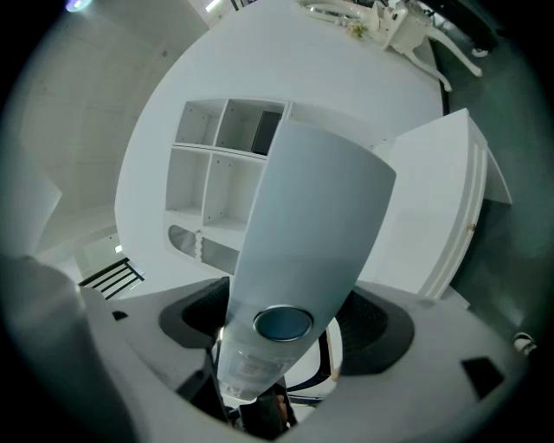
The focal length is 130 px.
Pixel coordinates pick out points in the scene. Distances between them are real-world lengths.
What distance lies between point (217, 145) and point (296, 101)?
0.43 metres

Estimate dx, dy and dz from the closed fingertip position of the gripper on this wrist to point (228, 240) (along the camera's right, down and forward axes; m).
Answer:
(-0.252, 0.068, 0.542)

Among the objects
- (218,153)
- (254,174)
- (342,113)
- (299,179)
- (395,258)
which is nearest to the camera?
(299,179)

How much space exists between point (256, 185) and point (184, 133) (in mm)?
578

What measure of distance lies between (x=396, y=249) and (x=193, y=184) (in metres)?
1.27

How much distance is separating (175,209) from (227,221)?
384 millimetres

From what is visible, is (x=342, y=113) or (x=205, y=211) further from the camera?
(x=205, y=211)

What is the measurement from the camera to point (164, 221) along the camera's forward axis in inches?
27.91

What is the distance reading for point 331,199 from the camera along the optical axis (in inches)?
2.44

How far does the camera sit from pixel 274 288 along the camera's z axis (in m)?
0.07

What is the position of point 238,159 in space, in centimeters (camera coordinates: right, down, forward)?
(-22.2, -31.9, 66.8)

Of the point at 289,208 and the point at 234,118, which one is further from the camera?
the point at 234,118

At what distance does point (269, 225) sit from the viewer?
67mm

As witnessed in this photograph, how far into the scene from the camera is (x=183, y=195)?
2.693ft

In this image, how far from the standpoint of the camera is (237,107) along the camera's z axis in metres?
0.58

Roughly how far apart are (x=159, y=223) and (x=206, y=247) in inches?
32.30

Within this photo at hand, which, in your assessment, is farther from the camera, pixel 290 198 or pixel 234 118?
pixel 234 118

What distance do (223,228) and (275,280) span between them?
28.00 inches

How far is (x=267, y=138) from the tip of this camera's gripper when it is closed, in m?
0.58

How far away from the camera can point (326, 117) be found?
52.0cm

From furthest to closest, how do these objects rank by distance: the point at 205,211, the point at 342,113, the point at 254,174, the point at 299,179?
1. the point at 254,174
2. the point at 205,211
3. the point at 342,113
4. the point at 299,179

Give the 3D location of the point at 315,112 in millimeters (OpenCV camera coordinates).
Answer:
(171, -495, 504)

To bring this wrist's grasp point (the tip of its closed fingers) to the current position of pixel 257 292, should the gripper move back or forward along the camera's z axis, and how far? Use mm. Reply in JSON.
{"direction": "back", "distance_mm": 31}

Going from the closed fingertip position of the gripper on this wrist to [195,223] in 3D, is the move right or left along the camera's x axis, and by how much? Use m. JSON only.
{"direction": "left", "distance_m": 0.466}

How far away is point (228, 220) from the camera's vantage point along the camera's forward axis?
2.803ft

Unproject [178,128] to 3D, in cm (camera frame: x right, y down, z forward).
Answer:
(-59.1, -52.7, 57.1)

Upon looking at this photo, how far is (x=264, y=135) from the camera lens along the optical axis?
1.728ft
